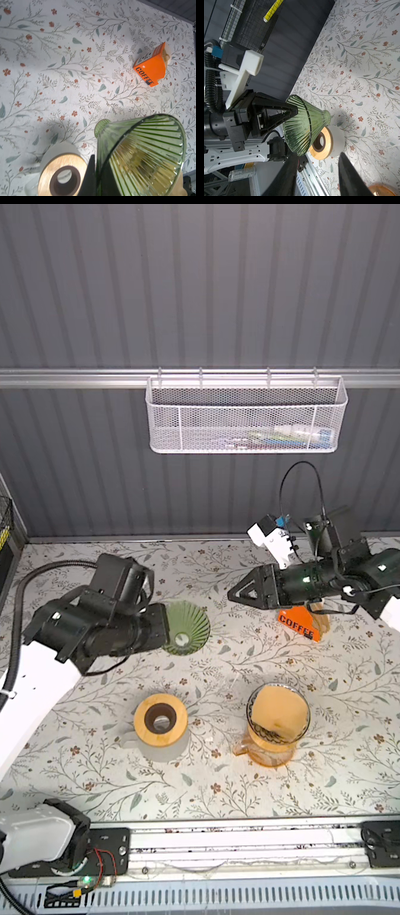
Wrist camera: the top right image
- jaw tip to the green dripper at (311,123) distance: 81 mm.
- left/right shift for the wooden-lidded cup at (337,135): 68 mm right.
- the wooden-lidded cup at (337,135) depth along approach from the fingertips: 206 mm.
